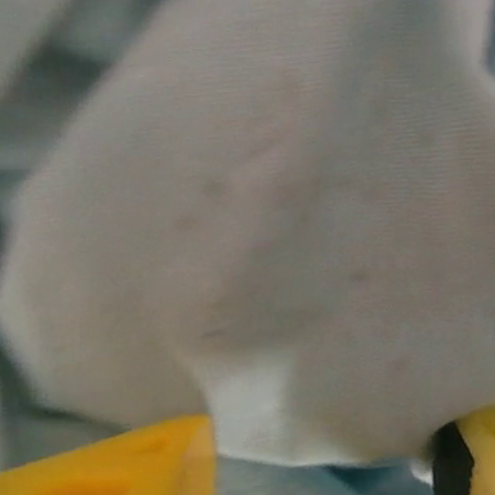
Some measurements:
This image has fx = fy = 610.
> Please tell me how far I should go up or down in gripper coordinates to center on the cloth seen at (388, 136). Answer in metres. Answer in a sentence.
Shift 0.046m up.
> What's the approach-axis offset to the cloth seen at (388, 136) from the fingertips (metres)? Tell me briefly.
0.006m from the fingertips.
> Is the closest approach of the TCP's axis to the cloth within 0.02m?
no
